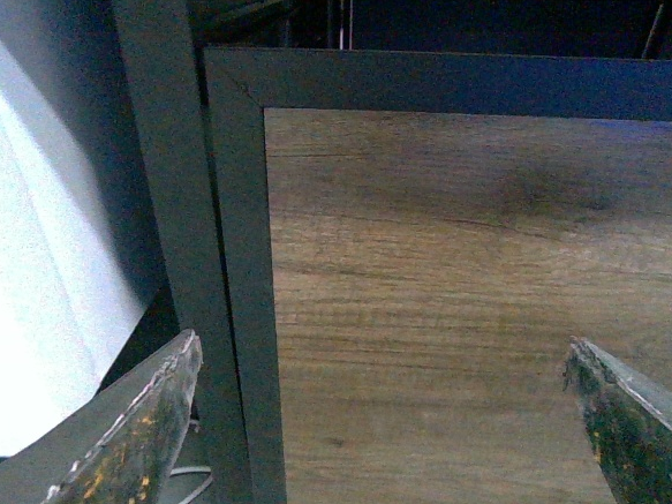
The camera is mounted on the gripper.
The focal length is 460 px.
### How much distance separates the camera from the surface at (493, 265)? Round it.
roughly 11 inches

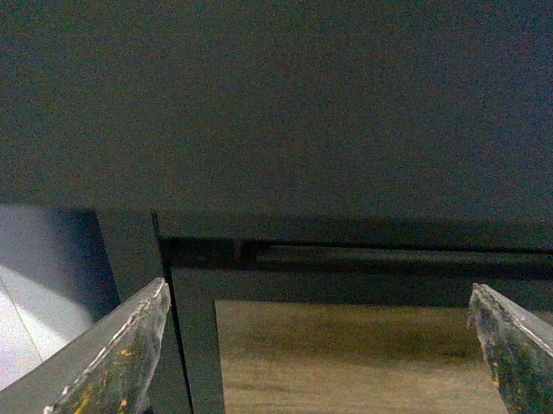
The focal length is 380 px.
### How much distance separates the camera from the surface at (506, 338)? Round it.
roughly 3 inches

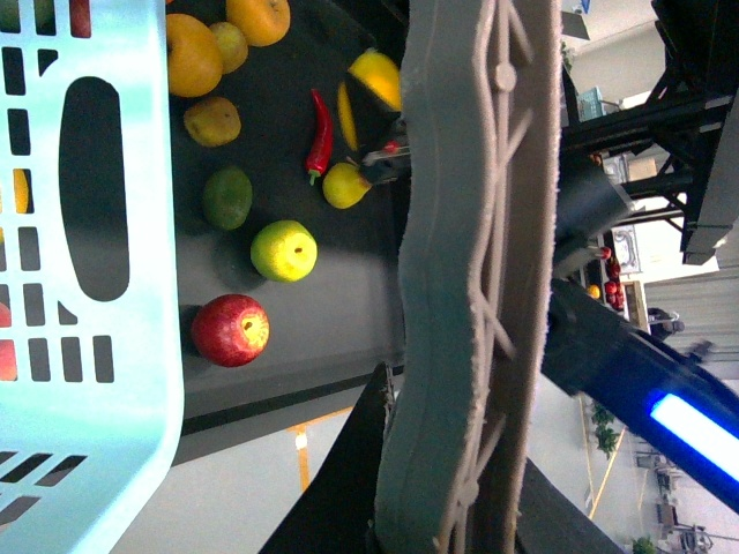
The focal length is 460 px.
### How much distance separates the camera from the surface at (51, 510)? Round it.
roughly 7 inches

